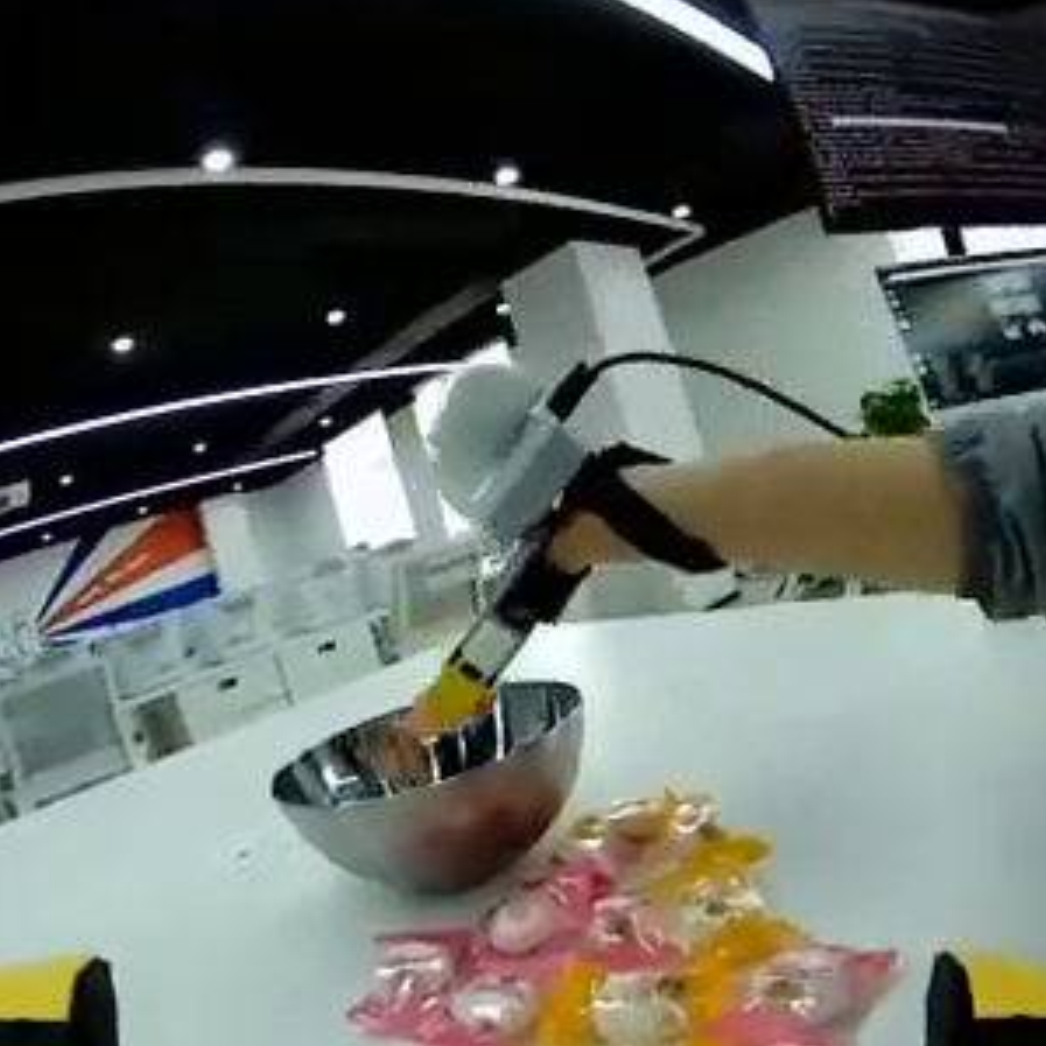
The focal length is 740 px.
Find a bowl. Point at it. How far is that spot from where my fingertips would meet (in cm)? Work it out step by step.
Where the fingertips would meet: pixel (508, 901), depth ≈ 12.4 cm
Bowl: pixel (421, 813), depth ≈ 36.1 cm
Forward = object depth - fingertip depth = 36.1 - 12.4 = 23.7 cm
Right of the fingertips ≈ -4.9 cm
Down from the fingertips ≈ 4.8 cm
Distance = sqrt(forward^2 + right^2 + down^2) = sqrt(23.7^2 + (-4.9)^2 + 4.8^2) = 24.7 cm
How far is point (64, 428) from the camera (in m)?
4.39
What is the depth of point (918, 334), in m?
0.85
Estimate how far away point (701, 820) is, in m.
0.39
